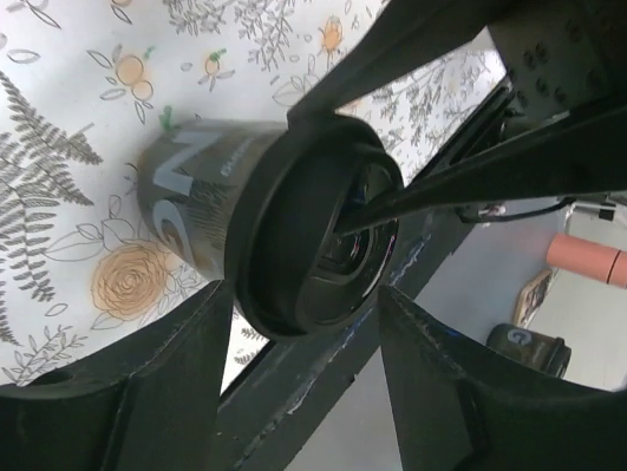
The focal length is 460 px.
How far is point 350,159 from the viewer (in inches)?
5.98

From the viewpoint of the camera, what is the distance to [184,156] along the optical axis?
18.4cm

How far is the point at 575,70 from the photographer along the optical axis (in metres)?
0.13

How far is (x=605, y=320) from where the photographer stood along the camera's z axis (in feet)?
7.56

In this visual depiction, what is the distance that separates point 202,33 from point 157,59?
1.06 inches

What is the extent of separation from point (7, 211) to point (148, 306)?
0.08m

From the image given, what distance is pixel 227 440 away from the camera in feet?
1.05

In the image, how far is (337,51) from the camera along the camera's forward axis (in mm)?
289

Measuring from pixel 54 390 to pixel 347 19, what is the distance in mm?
280

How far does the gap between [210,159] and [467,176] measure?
9.1 cm

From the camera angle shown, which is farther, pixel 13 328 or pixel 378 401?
pixel 378 401

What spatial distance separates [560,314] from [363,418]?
2.23 metres

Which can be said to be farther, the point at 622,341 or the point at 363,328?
the point at 622,341

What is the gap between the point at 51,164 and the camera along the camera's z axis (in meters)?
0.18

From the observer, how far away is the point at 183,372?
0.309 ft

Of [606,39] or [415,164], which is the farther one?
[415,164]

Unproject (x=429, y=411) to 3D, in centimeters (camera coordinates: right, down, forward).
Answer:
(2.2, 3.3, 8.6)

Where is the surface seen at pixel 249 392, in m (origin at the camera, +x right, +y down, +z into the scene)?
(-0.045, 0.110, 0.324)

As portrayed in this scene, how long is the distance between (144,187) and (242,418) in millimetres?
195

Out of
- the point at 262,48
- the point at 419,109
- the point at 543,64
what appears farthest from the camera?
the point at 419,109

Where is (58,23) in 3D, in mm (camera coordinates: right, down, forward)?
(-97, -81, 173)

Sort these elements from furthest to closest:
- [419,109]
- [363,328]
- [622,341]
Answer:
[622,341] → [363,328] → [419,109]

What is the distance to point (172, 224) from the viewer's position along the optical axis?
0.19 m
